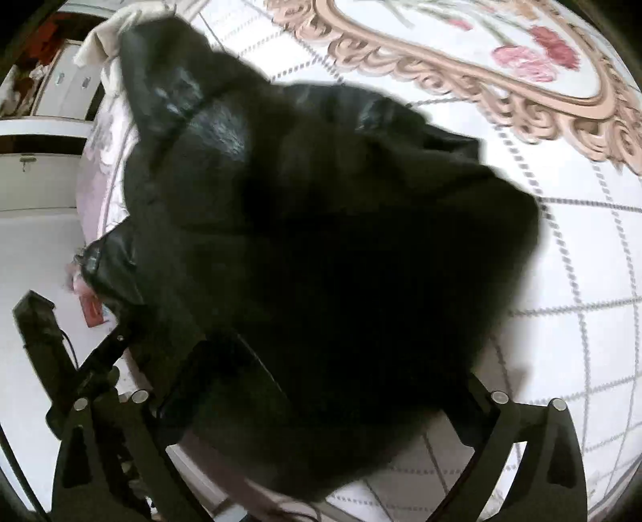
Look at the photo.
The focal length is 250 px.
Operator: Guess how far the spot at pixel (503,158) is from the lens. I need it in cm. Answer in JSON.
Robot: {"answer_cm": 13.0}
Operator: What is the depth value of the spot at pixel (495,347), in cm? Answer in JSON.
Robot: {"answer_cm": 14.6}
Operator: what's the real distance the spot at pixel (507,125) to the spot at pixel (273,62)
I need it in cm. Answer in JSON.
Robot: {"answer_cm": 25.3}
Operator: the depth at the spot at pixel (273,62), in cm? Answer in JSON.
Robot: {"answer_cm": 21.0}
Operator: Work out how far the spot at pixel (503,158) is from the spot at pixel (335,80). I need it in cm. Answer in JSON.
Robot: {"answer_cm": 16.2}
Operator: Camera distance of the spot at pixel (335,80), in cm? Answer in JSON.
Robot: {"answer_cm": 18.3}
Operator: In the actual world, the spot at pixel (452,136) is how far from the spot at pixel (495,347), in cm? Answer in JSON.
Robot: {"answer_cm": 16.0}
Operator: Depth estimate for the spot at pixel (507,125), please. I need it in cm. Answer in JSON.
Robot: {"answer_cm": 12.2}
